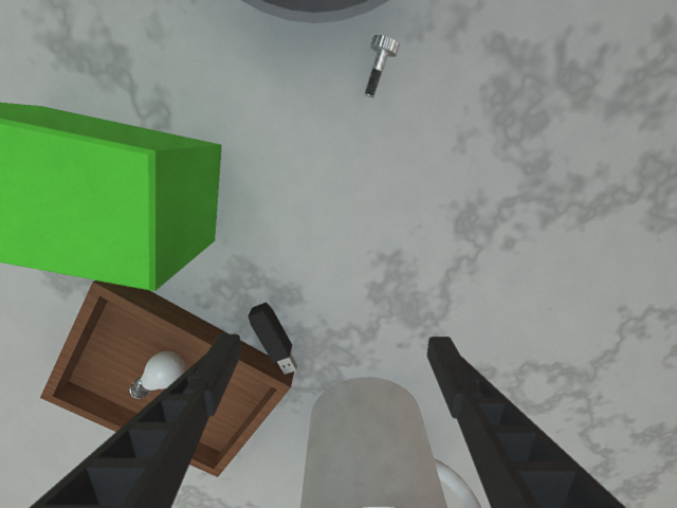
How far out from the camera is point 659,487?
0.241 meters

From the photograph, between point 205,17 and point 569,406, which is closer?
point 205,17

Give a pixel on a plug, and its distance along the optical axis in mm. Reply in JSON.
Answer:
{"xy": [272, 337], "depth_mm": 182}

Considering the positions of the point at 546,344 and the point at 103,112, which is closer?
the point at 103,112

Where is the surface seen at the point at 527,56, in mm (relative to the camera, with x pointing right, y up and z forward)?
(85, 88, 142)

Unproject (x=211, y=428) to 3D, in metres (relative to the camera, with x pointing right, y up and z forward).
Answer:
(-0.089, -0.121, 0.221)

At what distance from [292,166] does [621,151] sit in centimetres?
16.3

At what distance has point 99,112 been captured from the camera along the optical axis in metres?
0.153

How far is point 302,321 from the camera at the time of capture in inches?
7.59

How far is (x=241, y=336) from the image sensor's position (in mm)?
197

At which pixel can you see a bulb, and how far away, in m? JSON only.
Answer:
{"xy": [158, 374], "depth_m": 0.180}

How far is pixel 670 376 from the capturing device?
204 mm

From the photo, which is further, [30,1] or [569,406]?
[569,406]

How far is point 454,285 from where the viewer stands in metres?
0.183

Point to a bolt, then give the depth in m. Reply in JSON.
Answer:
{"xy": [382, 51], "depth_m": 0.135}

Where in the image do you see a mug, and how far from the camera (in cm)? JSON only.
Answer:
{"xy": [373, 451], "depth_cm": 15.9}

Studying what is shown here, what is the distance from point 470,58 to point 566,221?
0.098 m

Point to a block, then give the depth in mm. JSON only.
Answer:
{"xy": [103, 197], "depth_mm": 105}

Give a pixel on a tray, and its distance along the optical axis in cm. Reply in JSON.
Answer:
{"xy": [124, 352], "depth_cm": 19.9}

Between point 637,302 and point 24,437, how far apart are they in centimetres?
41.9

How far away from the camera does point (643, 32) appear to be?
13.9 cm

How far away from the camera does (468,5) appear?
0.136 metres

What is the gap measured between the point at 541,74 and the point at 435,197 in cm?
7.0
